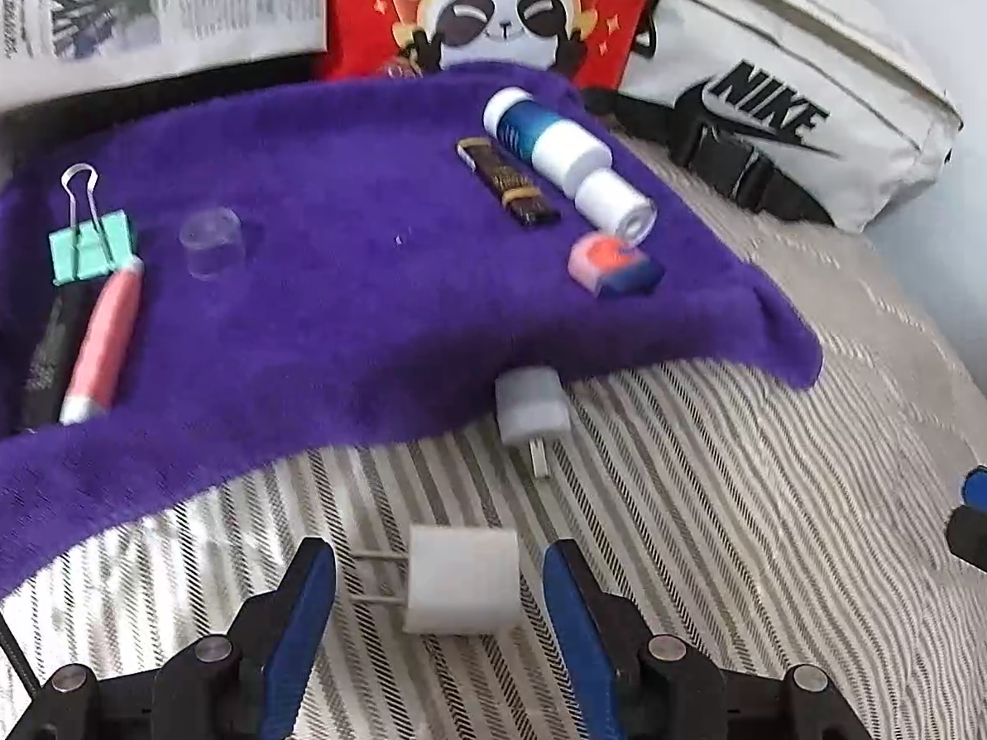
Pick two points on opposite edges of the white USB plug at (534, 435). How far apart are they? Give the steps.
Real span ≈ 3.6 cm
Opposite edges: (529, 367), (538, 477)
Span in pixels = √((538 − 529)² + (477 − 367)²) = 110 px
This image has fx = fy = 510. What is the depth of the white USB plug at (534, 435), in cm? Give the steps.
Depth = focal length × real span / span in pixels = 510 × 3.6 / 110 = 16.7 cm
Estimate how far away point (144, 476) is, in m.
0.132
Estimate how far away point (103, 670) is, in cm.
11.6
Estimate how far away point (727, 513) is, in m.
0.166
